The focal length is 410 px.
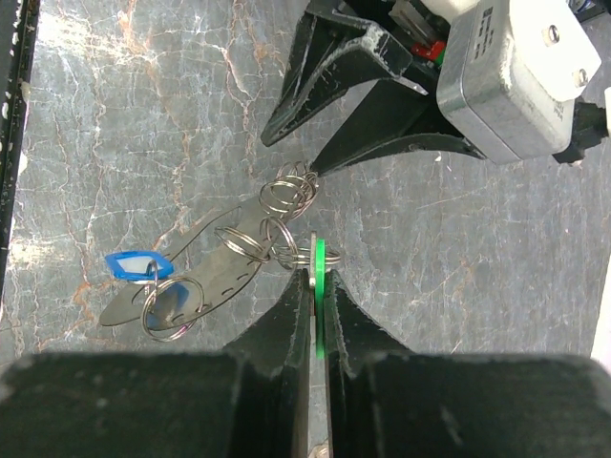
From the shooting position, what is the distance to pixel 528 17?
4.60 inches

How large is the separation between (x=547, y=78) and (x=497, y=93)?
0.016 metres

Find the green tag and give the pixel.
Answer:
[320, 250]

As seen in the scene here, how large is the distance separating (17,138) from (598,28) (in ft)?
2.045

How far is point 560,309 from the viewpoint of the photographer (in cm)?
53.0

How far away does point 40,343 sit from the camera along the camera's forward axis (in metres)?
0.262

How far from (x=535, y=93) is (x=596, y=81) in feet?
1.710

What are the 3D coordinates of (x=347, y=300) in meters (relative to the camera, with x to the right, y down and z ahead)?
(0.012, 0.019, 0.112)

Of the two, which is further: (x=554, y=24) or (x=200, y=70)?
(x=200, y=70)

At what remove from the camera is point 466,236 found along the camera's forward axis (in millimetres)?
430

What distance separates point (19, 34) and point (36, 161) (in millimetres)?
72

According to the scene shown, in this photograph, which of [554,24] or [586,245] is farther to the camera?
[586,245]

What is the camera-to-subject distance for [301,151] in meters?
0.330

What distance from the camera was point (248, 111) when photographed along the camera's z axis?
30.7 cm

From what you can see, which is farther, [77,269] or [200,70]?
[200,70]

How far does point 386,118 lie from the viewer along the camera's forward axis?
231 millimetres

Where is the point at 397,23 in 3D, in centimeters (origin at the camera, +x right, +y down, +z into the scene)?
(3.8, -8.4, 16.6)

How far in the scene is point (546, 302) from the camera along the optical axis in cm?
51.2
